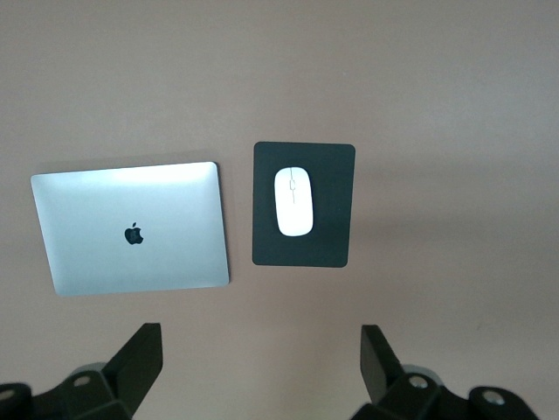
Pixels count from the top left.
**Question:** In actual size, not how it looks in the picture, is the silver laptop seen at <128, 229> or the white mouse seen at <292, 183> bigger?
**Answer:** I think the silver laptop.

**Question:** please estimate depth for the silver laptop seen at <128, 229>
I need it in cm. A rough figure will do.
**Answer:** The camera is 56 centimeters from the silver laptop seen at <128, 229>.

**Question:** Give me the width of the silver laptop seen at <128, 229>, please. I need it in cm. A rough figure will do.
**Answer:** 21 centimeters

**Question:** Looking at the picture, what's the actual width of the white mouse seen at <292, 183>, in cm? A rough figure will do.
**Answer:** About 6 centimeters, judging by the image.

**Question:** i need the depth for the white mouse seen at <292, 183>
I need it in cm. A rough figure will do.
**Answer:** Maybe 53 centimeters.

